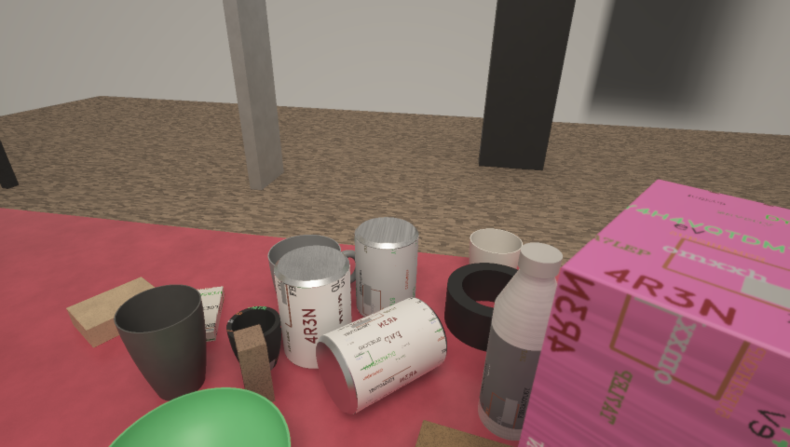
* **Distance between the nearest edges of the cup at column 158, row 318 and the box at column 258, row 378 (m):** 0.031
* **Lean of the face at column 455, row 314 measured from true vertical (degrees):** 0
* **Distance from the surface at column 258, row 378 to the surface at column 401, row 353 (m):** 0.130
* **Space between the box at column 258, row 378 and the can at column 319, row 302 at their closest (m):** 0.028
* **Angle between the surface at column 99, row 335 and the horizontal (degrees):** 90
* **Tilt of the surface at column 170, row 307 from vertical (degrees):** 5
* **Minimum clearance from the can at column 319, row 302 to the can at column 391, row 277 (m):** 0.028
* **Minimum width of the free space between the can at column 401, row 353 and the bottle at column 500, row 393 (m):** 0.040
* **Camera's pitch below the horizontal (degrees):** 27
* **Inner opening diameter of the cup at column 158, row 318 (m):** 0.066
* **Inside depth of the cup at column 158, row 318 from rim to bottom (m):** 0.090
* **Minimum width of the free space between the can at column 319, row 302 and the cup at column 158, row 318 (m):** 0.067
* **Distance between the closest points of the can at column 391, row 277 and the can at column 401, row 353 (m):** 0.024
